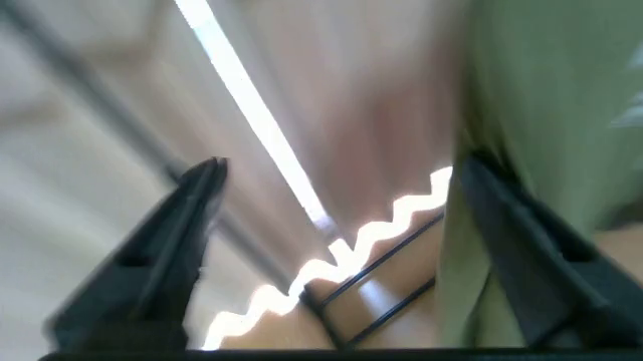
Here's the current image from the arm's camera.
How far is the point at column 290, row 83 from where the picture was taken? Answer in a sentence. In this image, the depth of the point at column 290, row 83 is roughly 0.661m.
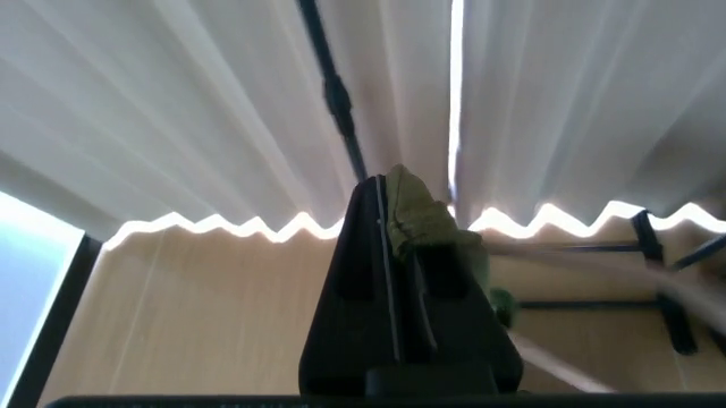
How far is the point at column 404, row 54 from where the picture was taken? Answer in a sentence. In this image, the depth of the point at column 404, row 54 is roughly 0.615m.
